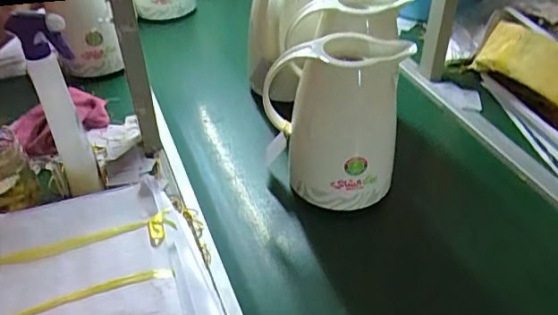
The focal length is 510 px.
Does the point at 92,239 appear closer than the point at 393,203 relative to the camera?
Yes

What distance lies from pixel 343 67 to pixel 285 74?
0.181 meters

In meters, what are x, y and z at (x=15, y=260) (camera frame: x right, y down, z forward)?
(-0.294, 0.115, 0.574)

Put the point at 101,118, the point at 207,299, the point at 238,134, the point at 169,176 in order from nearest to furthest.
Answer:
the point at 207,299 < the point at 169,176 < the point at 101,118 < the point at 238,134

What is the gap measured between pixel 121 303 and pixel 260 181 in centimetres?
36.8

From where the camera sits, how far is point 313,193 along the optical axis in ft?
2.440

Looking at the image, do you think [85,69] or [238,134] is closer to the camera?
[238,134]

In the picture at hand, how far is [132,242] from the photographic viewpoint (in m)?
0.580

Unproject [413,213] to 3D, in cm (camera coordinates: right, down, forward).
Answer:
(19.8, 8.2, 75.5)

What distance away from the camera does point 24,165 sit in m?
0.685

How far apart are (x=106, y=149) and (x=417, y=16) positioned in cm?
79.9

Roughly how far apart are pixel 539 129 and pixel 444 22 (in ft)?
0.893

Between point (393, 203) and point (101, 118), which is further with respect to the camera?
point (101, 118)

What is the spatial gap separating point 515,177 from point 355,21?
0.371 metres

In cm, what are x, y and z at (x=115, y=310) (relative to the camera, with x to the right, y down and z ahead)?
(-15.5, 14.4, 48.7)

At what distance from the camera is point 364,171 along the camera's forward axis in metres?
0.738

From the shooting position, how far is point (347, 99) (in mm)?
706

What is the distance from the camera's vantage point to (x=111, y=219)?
617 millimetres

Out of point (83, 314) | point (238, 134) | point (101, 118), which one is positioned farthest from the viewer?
point (238, 134)

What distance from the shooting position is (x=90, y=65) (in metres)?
1.086

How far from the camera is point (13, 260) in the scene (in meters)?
0.572

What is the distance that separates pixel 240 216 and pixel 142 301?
0.896 feet

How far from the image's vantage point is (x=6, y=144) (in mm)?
689
